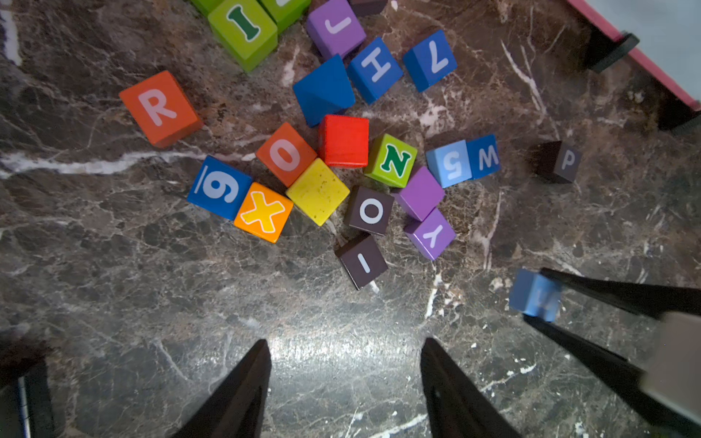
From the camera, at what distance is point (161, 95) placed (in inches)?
5.55

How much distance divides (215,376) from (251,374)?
13.2 centimetres

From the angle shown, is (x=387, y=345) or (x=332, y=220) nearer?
(x=332, y=220)

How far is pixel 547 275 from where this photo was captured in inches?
7.24

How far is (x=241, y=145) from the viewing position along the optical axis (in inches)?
6.63

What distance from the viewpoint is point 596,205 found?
0.267 metres

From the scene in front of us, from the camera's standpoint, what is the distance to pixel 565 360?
274 mm

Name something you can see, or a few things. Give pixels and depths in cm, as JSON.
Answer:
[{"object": "table", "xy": [113, 265], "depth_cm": 15.4}]

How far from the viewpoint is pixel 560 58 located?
0.778 ft

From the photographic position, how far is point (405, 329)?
21.5 cm

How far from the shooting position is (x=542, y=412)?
0.888 ft

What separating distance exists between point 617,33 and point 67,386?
0.490 meters

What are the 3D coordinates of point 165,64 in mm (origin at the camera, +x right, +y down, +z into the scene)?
(-111, -86, 153)

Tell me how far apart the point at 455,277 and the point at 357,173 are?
0.422ft

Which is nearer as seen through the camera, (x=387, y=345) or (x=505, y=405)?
(x=387, y=345)

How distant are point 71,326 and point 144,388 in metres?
0.058

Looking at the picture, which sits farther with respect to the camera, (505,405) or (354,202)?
(505,405)

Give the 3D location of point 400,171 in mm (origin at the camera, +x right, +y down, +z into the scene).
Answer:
(41, -28, 180)
